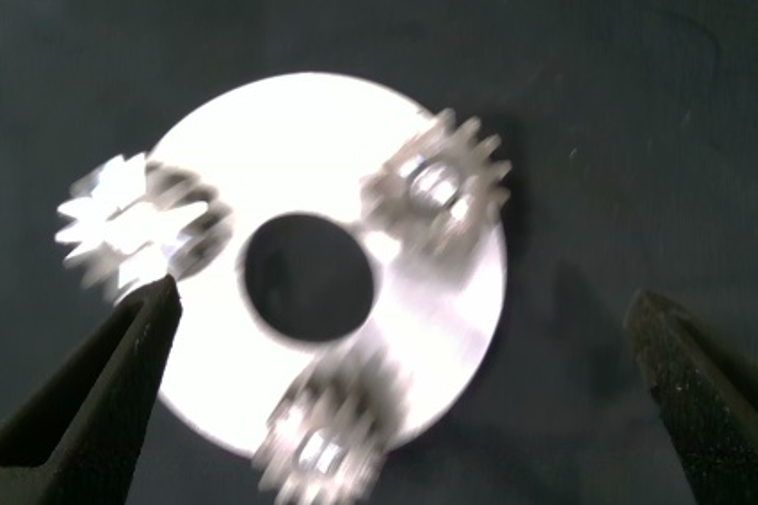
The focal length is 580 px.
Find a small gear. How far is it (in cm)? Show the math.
Position in the image: (148, 230)
Endpoints: (81, 264), (199, 185)
Span in pixels = √((199 − 81)² + (264 − 185)²) = 142 px
Physical span ≈ 4.3 cm
Distance = focal length × physical span / span in pixels = 580 × 4.3 / 142 = 17.6 cm
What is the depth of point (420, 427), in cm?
21.0
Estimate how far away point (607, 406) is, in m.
0.213
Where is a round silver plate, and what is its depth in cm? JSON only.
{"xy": [287, 141], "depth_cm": 18.8}
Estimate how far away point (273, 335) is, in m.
0.209
